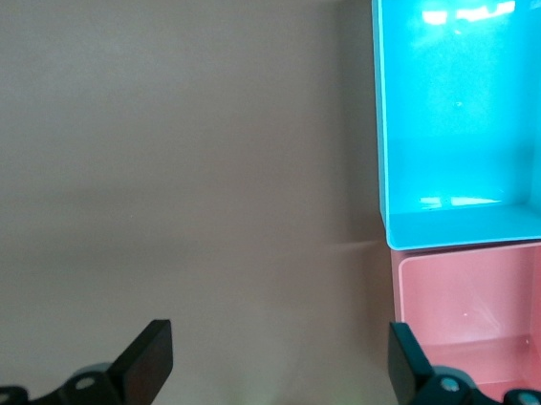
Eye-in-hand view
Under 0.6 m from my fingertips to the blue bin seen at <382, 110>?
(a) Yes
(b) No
(a) Yes
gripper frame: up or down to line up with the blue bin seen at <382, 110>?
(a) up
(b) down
(a) up
